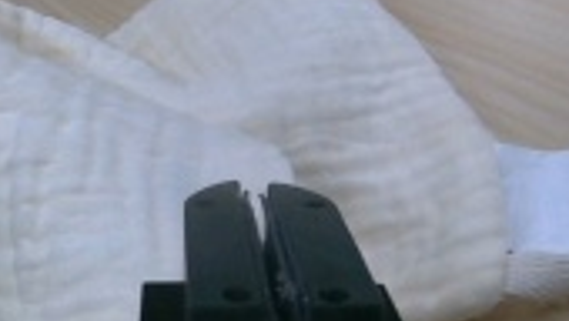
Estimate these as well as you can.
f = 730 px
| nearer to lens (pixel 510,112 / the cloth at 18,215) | the cloth at 18,215 |
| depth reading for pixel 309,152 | 7 in |
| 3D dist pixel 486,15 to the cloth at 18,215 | 6 in |
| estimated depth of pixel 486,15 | 9 in |
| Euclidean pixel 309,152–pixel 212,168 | 1 in |
